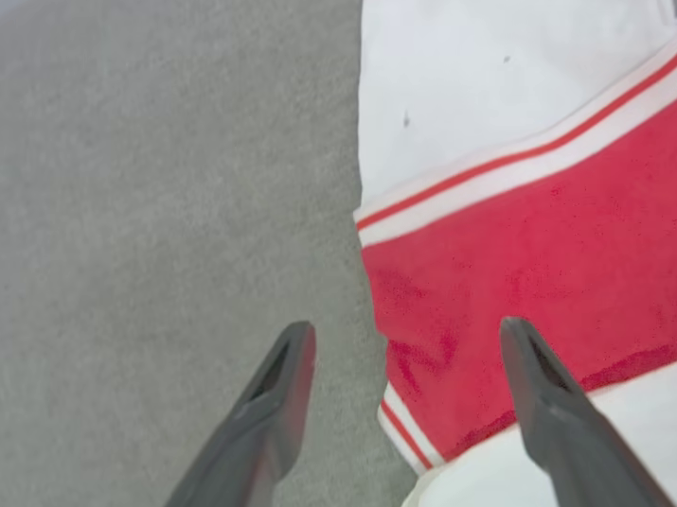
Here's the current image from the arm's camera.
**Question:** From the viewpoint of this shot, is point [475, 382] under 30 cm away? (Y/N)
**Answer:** Y.

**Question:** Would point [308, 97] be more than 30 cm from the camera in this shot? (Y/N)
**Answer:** N.

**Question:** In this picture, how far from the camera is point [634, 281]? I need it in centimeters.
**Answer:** 17.4

